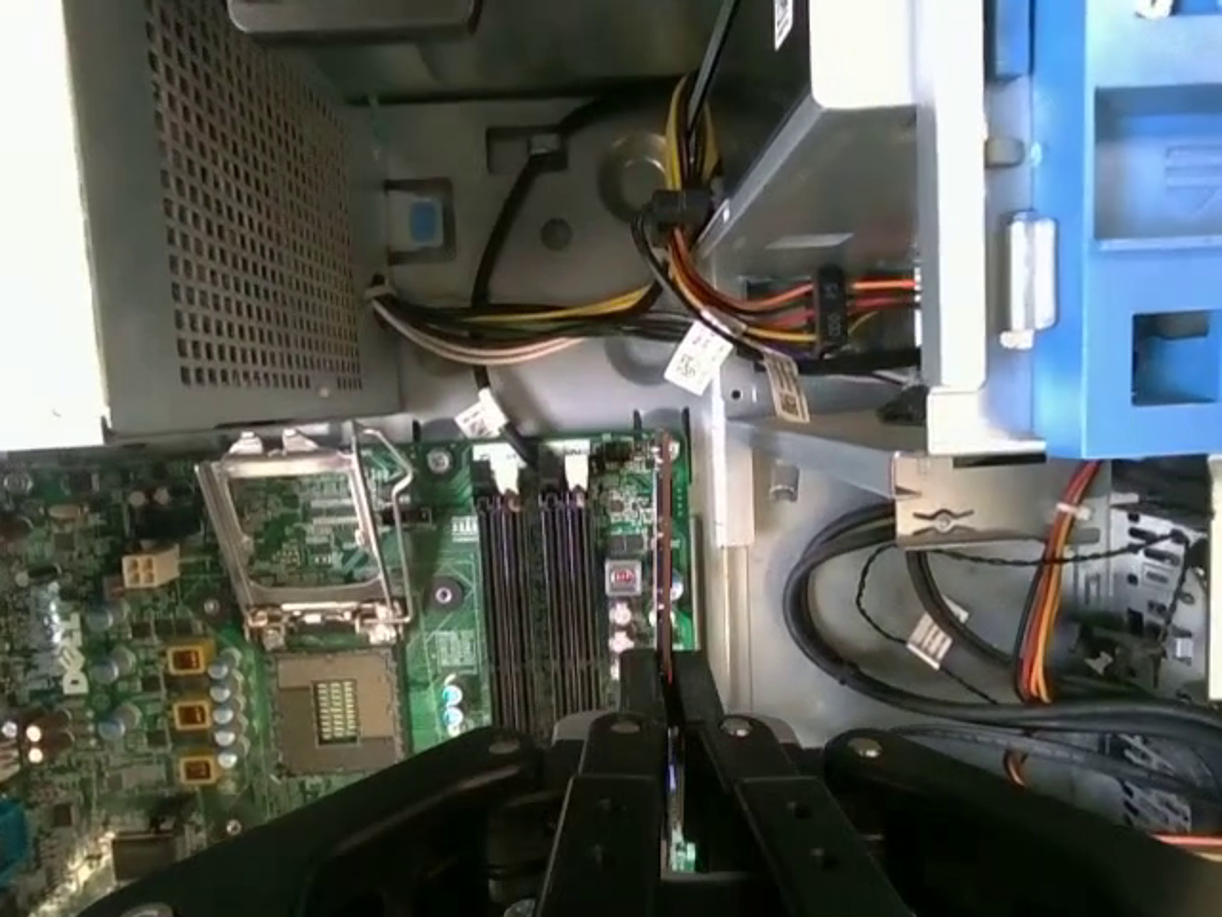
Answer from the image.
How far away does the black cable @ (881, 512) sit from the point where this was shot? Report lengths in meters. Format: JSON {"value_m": 0.249}
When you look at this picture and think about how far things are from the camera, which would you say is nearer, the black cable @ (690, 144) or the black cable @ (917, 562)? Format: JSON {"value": "black cable @ (690, 144)"}
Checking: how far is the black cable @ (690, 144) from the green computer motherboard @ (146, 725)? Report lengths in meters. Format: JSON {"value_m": 0.247}
